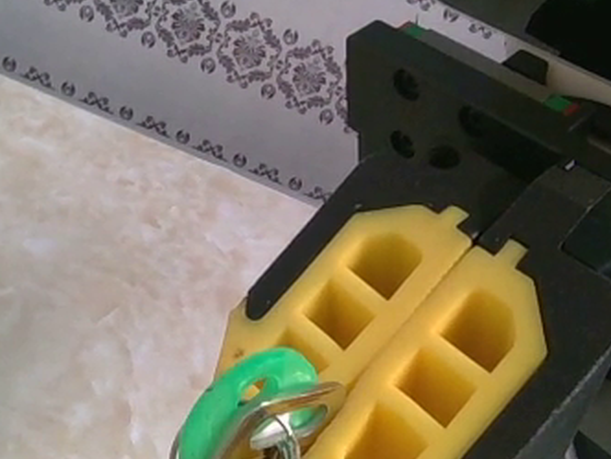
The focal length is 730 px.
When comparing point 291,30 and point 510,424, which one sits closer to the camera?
point 510,424

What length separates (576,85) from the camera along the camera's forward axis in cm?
13.6

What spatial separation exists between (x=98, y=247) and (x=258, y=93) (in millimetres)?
264

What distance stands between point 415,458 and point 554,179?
0.163 ft

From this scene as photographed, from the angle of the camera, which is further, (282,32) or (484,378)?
(282,32)

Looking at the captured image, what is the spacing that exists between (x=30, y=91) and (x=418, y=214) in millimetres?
549

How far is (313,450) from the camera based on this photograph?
10.8 centimetres

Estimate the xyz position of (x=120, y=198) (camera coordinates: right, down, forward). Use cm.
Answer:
(-13.6, -2.3, 53.2)

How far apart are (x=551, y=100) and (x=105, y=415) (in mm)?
309

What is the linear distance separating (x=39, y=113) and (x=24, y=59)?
0.464 ft

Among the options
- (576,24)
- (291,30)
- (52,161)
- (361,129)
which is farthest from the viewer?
(291,30)

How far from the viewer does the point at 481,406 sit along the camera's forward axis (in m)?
0.105

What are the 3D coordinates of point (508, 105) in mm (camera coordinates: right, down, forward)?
(36, -22, 130)

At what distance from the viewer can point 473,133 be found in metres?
0.135

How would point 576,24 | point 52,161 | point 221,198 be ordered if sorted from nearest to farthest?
1. point 576,24
2. point 52,161
3. point 221,198

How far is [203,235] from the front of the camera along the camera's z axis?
1.759ft

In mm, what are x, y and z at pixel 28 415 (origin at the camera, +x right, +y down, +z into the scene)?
(-138, 93, 355)

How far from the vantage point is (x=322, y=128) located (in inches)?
27.32

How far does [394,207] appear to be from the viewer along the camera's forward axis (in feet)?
0.407

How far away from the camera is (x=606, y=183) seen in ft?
0.383

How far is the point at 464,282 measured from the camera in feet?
0.372

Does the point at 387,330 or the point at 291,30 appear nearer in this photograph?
the point at 387,330

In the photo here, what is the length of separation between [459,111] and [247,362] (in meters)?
0.063
